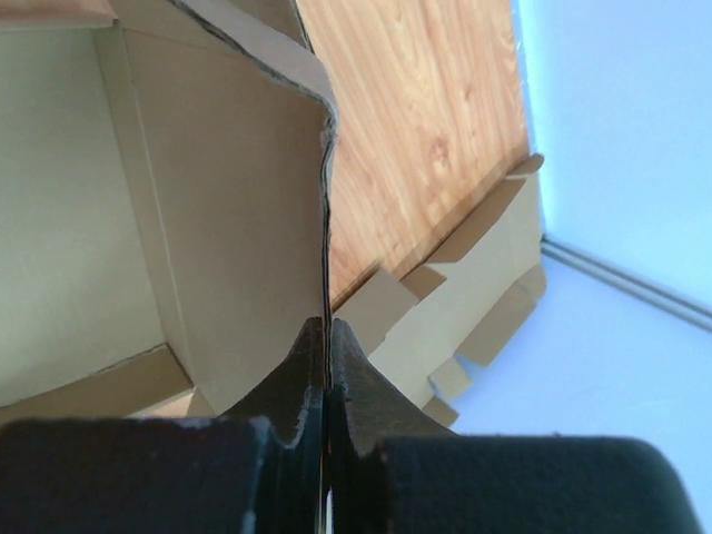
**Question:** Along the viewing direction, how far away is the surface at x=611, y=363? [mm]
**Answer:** around 788 mm

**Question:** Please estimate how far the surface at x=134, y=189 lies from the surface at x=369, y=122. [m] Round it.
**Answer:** around 0.24 m

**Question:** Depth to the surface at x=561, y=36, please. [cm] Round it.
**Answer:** around 56 cm

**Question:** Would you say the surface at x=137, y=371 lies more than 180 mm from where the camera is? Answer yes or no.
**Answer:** yes

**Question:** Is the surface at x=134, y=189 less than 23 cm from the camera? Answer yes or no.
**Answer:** no

